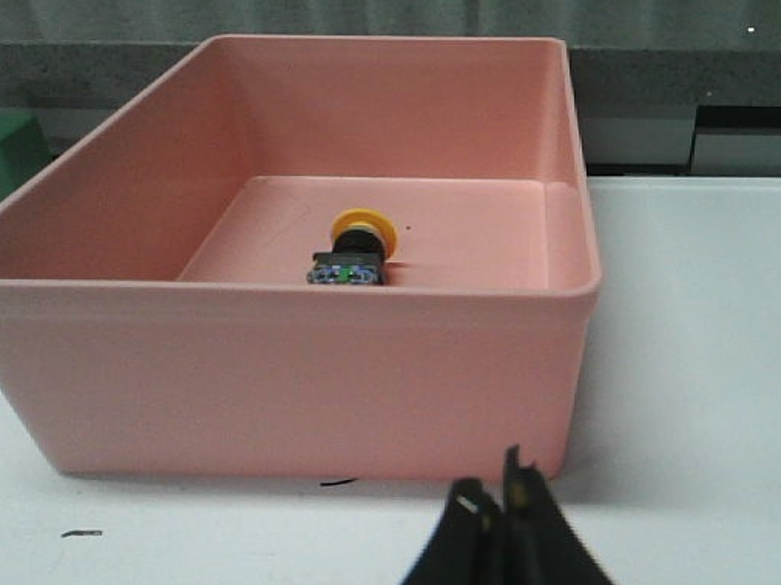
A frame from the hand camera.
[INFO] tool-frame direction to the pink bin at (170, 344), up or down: down
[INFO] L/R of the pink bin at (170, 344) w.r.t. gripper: left
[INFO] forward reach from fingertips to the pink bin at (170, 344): 6.2 inches
